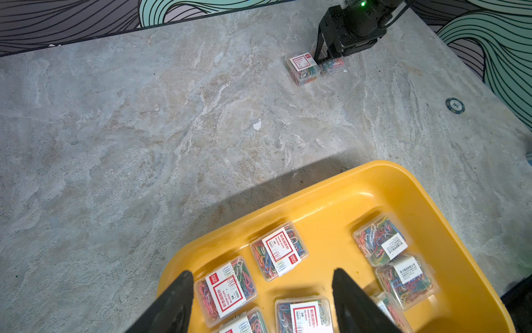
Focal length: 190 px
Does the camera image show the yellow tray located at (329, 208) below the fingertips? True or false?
false
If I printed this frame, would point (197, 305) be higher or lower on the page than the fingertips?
lower
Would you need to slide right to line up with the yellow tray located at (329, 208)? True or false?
true
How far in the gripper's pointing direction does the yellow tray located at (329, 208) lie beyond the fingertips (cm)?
18.1 cm
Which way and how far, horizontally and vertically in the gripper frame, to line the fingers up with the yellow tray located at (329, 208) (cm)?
10.9 cm right, 10.1 cm down
